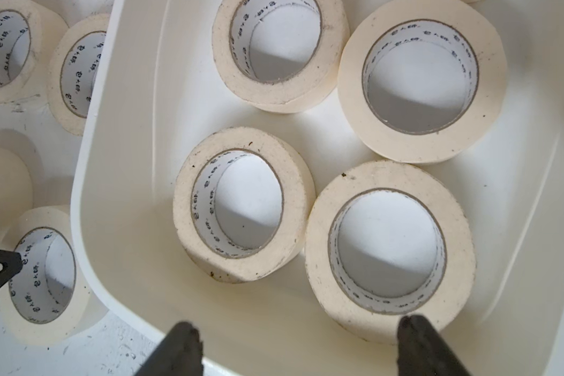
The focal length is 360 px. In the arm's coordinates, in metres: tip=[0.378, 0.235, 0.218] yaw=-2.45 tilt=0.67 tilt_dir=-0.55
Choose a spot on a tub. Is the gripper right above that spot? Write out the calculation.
Tub: at (388, 253)
Going straight down, the gripper lands at: (356, 250)
Error right in the picture ≈ 0.024 m
Error up in the picture ≈ -0.001 m
Picture right, in the arm's axes = (cos(yaw), sin(yaw)) = (cos(-2.45), sin(-2.45)) = (-0.770, -0.638)
Picture up, in the arm's axes = (-sin(yaw), cos(yaw)) = (0.638, -0.770)
Move = error right × picture right + error up × picture up = 0.024 × (-0.770, -0.638) + (-0.001) × (0.638, -0.770) = (-0.019, -0.015) m
Target = tip + move = (0.378, 0.235) + (-0.019, -0.015) = (0.359, 0.220) m
Distance to move = √((-0.019)² + (-0.015)²) = 0.024 m
Lined up (within 0.02 m)? 0.024 ≥ 0.02, so no
